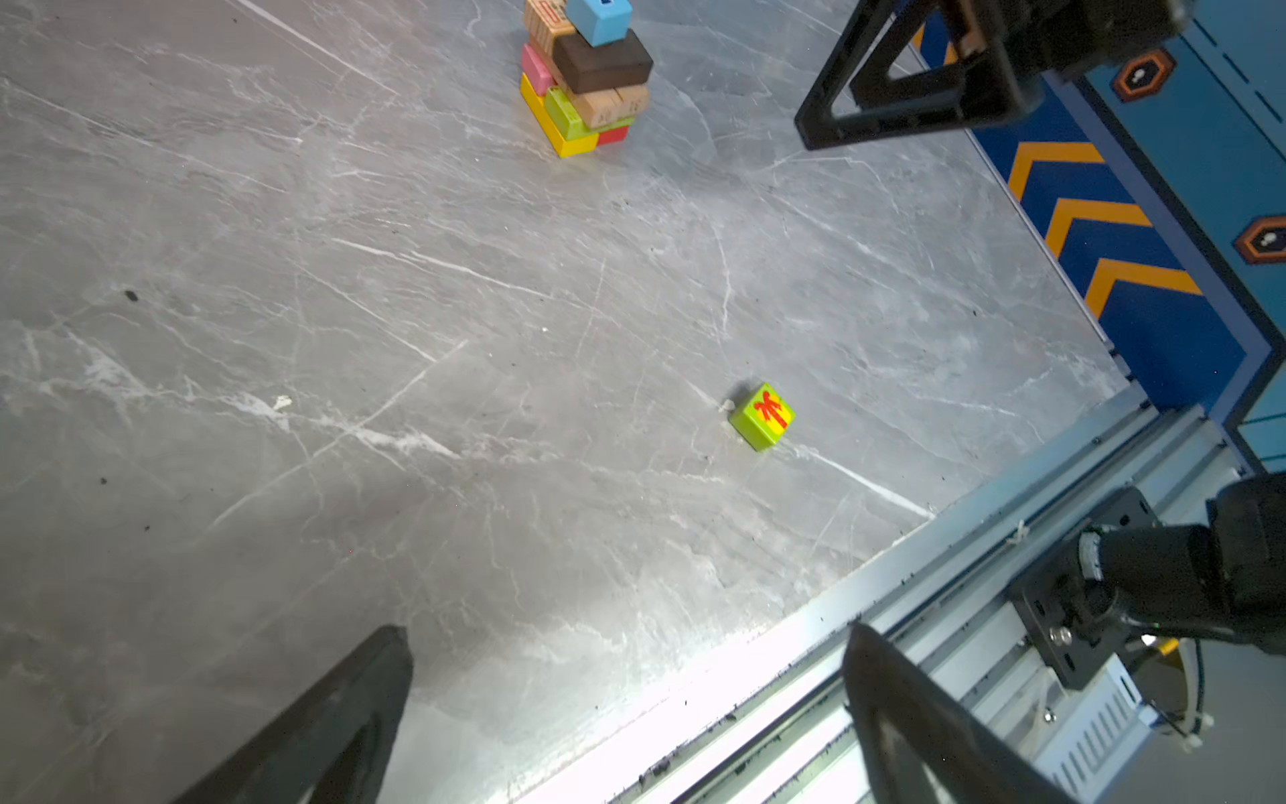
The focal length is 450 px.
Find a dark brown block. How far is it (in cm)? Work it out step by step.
Position in the image: (613, 65)
Endpoints: (556, 66), (647, 52)
Span in the image = √((647 − 556)² + (66 − 52)²) = 92 px
Real span ≈ 6.2 cm
Distance from the camera = focal length × real span ÷ span in the image = 450 × 6.2 ÷ 92 = 30.3 cm
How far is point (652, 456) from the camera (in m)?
0.272
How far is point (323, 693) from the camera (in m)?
0.072
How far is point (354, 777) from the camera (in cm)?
7.9
